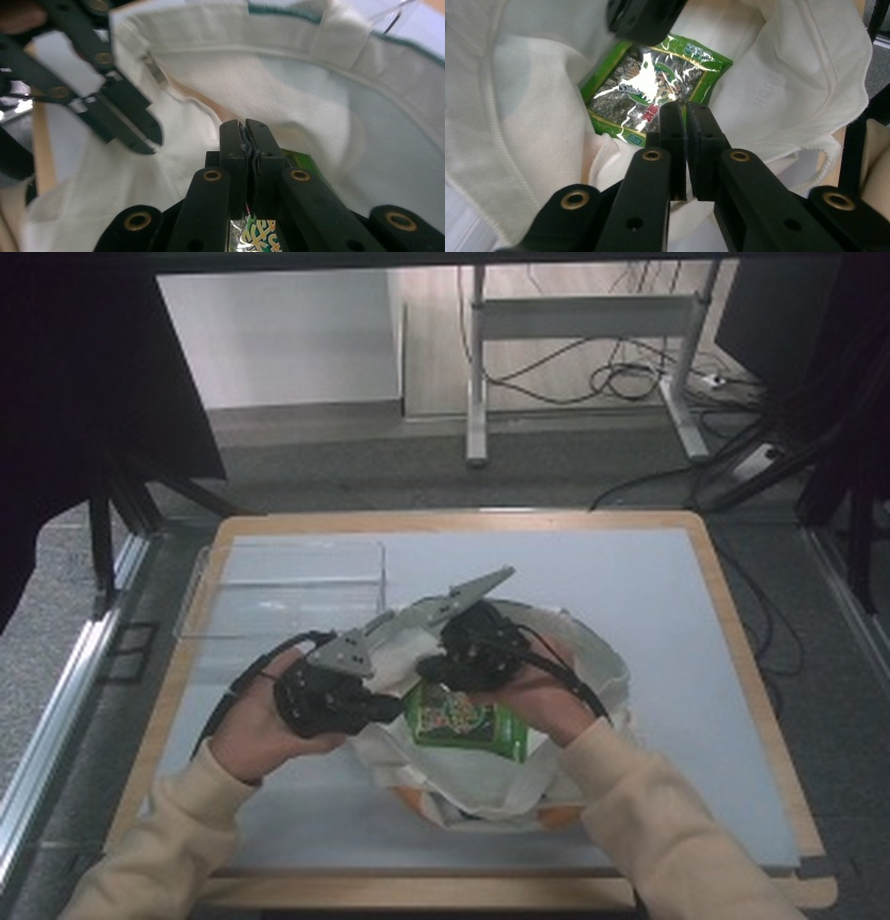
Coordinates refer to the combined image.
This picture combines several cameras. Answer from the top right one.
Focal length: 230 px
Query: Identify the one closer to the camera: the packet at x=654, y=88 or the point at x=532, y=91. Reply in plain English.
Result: Measured from the camera, the closer of the packet at x=654, y=88 and the point at x=532, y=91 is the point at x=532, y=91.
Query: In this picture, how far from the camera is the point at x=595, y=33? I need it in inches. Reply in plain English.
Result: The range from the camera to the point at x=595, y=33 is 8.6 in.
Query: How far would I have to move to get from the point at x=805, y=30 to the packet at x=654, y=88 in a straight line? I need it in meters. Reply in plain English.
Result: The 3D distance between the point at x=805, y=30 and the packet at x=654, y=88 comes to 0.132 m.
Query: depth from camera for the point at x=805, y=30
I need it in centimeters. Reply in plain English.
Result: The depth of the point at x=805, y=30 is 17.8 cm.
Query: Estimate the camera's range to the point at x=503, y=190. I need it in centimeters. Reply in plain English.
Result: The point at x=503, y=190 is at a depth of 8.2 cm.
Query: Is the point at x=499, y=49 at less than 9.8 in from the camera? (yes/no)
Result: yes
